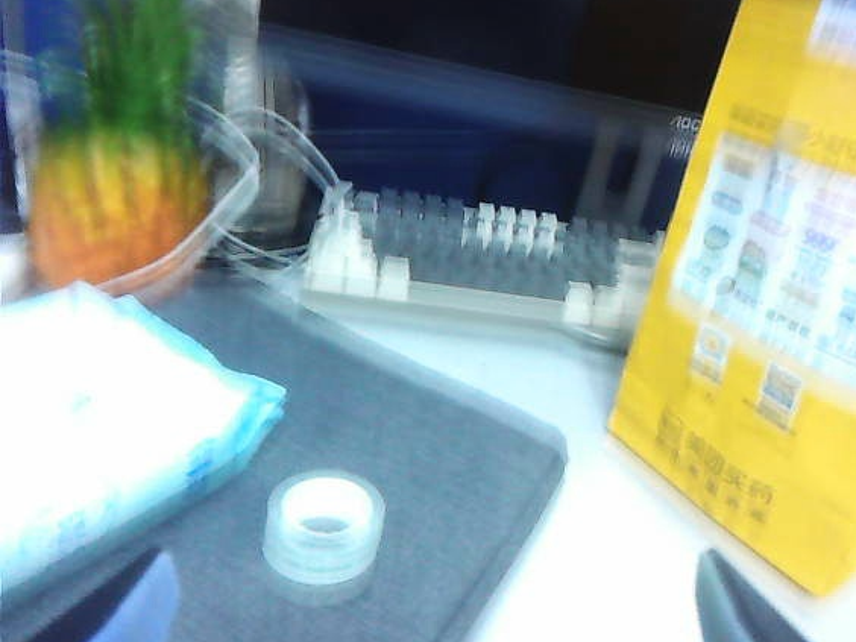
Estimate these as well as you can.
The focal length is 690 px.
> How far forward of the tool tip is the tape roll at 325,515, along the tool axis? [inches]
5.2 inches
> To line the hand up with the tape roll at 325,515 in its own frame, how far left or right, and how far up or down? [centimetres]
6.2 centimetres to the left; 13.8 centimetres down
